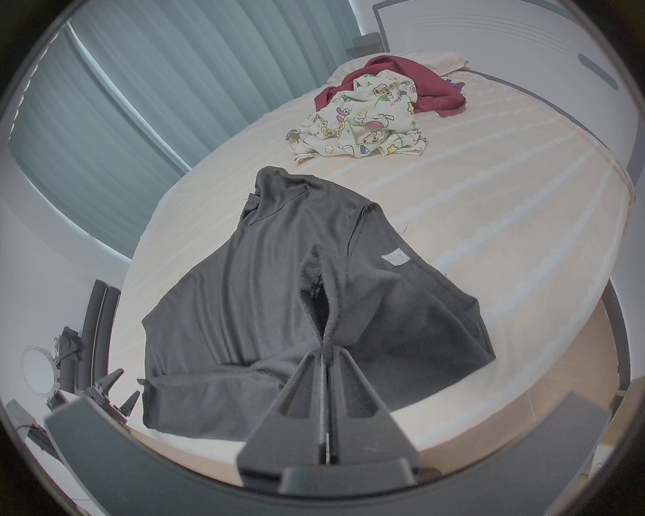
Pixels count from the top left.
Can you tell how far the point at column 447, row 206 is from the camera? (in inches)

That's 7.8 in.

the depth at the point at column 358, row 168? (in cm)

29.3 cm from the camera.

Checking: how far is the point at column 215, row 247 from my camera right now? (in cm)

The depth is 34.8 cm.

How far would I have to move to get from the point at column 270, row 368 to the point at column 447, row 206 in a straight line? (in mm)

They're about 300 mm apart.

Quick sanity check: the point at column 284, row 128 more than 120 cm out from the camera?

no

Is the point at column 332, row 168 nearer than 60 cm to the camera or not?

yes

